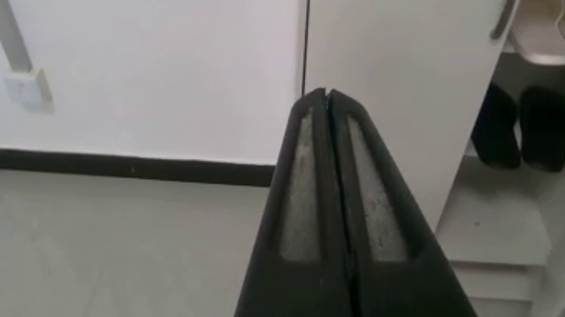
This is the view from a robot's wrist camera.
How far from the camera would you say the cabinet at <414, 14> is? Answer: roughly 0.593 metres
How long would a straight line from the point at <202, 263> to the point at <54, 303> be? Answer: roughly 0.298 metres
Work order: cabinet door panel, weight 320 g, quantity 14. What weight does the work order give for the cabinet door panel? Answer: The work order gives a weight of 320 g.
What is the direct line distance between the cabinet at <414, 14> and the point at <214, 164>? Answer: roughly 0.714 metres
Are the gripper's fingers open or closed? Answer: The gripper's fingers are closed together.
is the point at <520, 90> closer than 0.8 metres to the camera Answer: nope
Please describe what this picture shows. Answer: Two black gripper fingers with grey pads point towards a white wall with a dark baseboard and a white cabinet, with dark items on a shelf at the right.
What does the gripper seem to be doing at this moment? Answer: It seems to be facing a white cabinet near a wall without holding any object.
